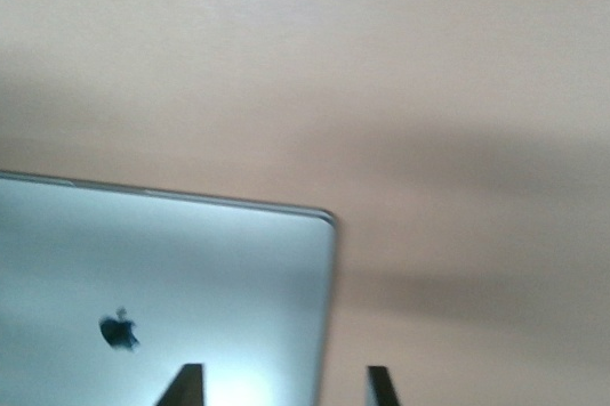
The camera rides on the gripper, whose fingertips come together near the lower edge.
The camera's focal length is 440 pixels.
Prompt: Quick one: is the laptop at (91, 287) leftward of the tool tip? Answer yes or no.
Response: Yes.

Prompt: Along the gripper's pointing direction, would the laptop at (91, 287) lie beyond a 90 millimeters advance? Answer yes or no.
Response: Yes.

